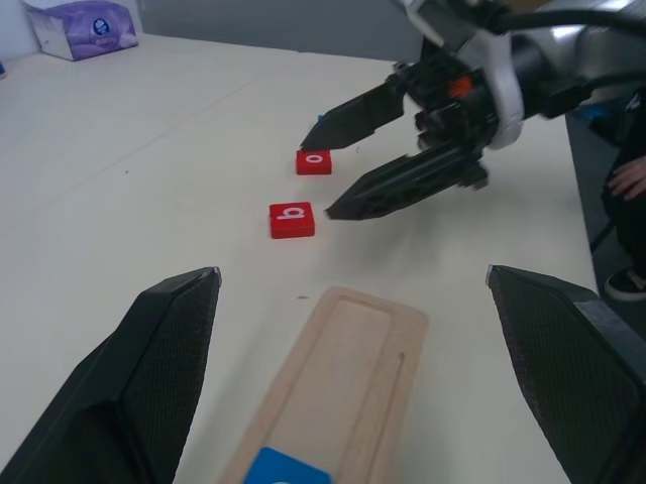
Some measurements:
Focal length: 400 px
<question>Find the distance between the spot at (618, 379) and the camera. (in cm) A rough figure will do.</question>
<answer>Roughly 6 centimeters.</answer>
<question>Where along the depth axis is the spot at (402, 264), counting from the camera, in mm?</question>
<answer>Roughly 257 millimeters.</answer>
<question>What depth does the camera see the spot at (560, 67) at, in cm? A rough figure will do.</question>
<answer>Roughly 22 centimeters.</answer>
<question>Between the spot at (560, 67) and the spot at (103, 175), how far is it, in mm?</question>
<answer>Roughly 347 millimeters.</answer>
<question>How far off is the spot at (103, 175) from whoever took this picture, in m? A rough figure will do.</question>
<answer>Roughly 0.34 meters.</answer>
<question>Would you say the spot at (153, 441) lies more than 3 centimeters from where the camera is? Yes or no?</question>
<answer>Yes.</answer>
